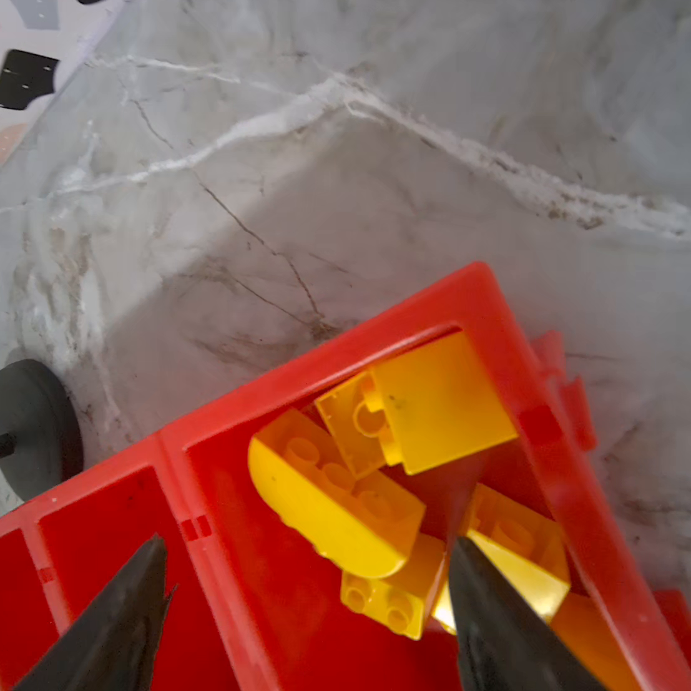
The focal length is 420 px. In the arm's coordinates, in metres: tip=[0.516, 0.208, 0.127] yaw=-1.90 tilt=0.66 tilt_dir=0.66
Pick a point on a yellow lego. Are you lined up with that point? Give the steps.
Yellow lego: at (356, 517)
Where the gripper would land if lowered straight down: (434, 422)
Gap right in the picture: about -0.014 m
Gap up in the picture: about -0.022 m
Picture right, in the arm's axes = (cos(yaw), sin(yaw)) = (cos(-1.90), sin(-1.90)) = (-0.323, -0.946)
Picture up, in the arm's axes = (-sin(yaw), cos(yaw)) = (0.946, -0.323)
Move = gap right * picture right + gap up * picture up = -0.014 * (-0.323, -0.946) + (-0.022) * (0.946, -0.323) = (-0.016, 0.020) m
Goal = tip + move = (0.516, 0.208) + (-0.016, 0.020) = (0.500, 0.228) m
Distance to move = sqrt((-0.016)^2 + 0.020^2) = 0.026 m
Lined up (within 0.02 m)? 0.026 >= 0.02, so no
